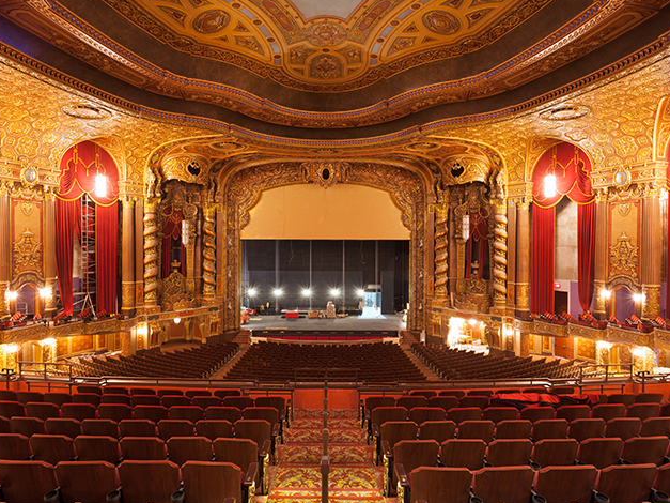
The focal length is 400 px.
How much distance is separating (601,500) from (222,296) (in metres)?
17.8

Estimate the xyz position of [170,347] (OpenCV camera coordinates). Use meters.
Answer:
(-7.17, 4.17, 17.22)

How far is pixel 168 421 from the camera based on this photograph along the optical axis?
447cm

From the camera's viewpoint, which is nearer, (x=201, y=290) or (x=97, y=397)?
(x=97, y=397)

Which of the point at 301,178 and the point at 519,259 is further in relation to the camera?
the point at 301,178

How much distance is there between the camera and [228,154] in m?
17.4

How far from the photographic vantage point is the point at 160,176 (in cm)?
1704

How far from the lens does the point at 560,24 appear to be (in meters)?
9.59

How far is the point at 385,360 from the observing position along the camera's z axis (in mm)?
12834

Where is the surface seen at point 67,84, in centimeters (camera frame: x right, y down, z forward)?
(-668, -417, 991)

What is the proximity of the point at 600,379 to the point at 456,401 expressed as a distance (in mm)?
4344

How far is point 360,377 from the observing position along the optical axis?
385 inches

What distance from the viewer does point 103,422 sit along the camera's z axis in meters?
4.47

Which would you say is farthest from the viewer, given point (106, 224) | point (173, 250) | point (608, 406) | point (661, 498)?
point (173, 250)

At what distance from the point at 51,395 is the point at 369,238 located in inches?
624

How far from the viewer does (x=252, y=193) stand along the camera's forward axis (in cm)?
2016

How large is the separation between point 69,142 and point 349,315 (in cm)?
1753

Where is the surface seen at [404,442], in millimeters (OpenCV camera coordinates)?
(658, 1822, 3818)

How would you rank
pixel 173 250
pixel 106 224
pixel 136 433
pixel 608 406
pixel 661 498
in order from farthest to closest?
pixel 173 250
pixel 106 224
pixel 608 406
pixel 136 433
pixel 661 498

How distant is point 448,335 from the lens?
60.0 ft

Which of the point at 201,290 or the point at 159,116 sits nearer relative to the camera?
the point at 159,116

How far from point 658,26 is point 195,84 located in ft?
37.8

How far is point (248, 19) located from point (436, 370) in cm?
1128
